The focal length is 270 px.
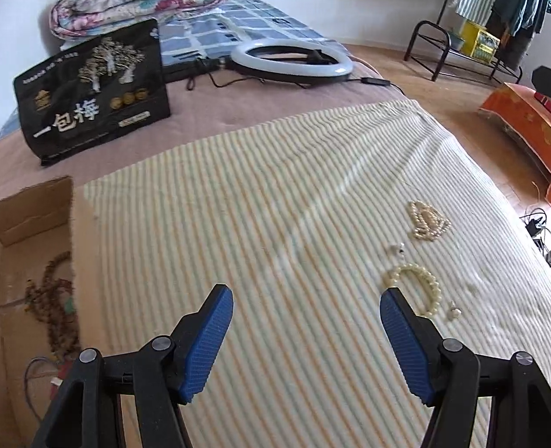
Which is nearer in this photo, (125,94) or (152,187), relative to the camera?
(152,187)

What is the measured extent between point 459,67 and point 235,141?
2550 millimetres

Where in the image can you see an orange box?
(538, 129)

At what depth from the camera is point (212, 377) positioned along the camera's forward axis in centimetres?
17.8

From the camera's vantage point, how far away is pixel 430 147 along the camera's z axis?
0.358 meters

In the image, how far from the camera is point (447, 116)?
1.110 m

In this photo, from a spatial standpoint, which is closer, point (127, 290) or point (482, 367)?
point (482, 367)

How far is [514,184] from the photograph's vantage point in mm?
868

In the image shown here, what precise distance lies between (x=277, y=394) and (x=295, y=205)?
0.179 m

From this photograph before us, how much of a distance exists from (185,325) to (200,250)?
154 mm

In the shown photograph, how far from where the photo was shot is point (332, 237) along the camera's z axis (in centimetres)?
25.6

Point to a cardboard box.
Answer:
(36, 225)

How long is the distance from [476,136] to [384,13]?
45.77 inches

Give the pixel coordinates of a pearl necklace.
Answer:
(428,220)

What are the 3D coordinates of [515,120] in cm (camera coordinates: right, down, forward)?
(134.1, -59.7, 97.9)

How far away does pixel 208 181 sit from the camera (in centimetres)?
28.4

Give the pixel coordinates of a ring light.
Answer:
[291,60]

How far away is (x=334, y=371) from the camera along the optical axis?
0.186 metres

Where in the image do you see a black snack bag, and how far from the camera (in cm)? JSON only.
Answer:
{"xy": [98, 94], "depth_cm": 28.0}

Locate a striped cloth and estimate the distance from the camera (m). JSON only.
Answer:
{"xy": [258, 217], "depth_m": 0.262}

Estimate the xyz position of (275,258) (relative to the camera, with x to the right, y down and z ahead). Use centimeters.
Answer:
(0.0, 3.0, 23.9)

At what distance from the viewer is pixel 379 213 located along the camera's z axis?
27.7cm

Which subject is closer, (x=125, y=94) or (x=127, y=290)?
(x=127, y=290)
